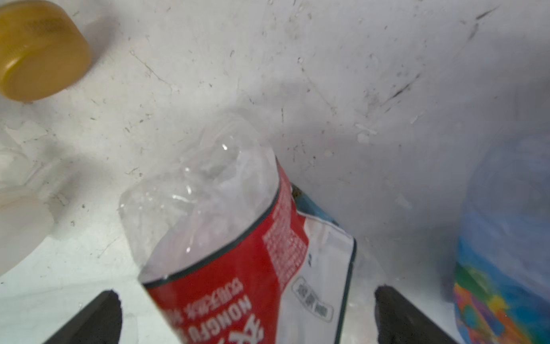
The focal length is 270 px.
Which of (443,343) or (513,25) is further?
(513,25)

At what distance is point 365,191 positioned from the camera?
140 millimetres

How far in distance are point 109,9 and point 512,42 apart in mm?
196

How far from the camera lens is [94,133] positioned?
12.6 cm

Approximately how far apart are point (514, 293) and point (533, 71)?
0.328 feet

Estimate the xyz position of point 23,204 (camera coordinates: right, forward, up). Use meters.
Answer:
(-0.105, 0.102, -0.013)

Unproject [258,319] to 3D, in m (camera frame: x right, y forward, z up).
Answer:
(-0.005, 0.081, -0.039)

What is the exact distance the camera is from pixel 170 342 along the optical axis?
0.143 meters

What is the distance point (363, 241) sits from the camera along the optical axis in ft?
0.470

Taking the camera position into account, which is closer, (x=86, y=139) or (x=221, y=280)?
(x=221, y=280)

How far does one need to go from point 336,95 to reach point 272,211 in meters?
0.076

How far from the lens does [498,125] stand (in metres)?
0.141

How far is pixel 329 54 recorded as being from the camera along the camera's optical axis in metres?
0.131

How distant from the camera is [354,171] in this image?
13.9cm

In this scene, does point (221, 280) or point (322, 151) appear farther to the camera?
point (322, 151)

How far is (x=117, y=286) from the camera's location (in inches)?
5.41

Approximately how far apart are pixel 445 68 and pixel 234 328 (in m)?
0.141
